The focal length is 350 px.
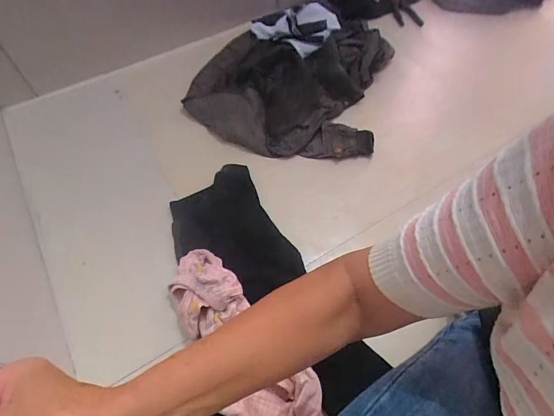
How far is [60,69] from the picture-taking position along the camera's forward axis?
114.5 centimetres

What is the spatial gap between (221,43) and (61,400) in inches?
43.97

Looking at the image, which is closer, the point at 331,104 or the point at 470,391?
the point at 470,391

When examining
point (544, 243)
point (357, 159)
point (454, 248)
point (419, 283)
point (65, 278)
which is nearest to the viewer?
point (544, 243)

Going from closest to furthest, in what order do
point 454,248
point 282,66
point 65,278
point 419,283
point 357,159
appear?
point 454,248
point 419,283
point 65,278
point 357,159
point 282,66

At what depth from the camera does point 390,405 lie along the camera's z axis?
0.289m

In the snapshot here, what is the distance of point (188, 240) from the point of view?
28.79 inches

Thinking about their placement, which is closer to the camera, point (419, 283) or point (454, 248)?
point (454, 248)

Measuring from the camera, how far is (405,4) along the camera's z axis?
1.131 metres

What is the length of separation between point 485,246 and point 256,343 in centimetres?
17.6

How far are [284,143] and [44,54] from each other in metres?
0.834

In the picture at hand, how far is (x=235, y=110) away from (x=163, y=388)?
0.743m

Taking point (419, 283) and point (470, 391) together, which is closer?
point (419, 283)

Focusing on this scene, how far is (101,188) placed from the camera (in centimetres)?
78.0

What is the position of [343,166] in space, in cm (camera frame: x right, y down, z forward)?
(15.4, -9.6, 80.2)

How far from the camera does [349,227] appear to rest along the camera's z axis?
0.726 m

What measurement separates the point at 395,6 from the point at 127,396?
49.17 inches

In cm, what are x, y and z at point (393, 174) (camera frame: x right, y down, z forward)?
(26.4, -7.6, 78.7)

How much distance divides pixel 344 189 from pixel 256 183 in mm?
196

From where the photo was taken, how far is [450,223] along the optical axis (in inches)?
9.61

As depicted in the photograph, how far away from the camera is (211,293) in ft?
1.890

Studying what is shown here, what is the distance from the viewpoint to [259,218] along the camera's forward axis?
0.753m

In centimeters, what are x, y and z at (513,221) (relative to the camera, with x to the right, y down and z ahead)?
(14.6, 0.8, 21.4)
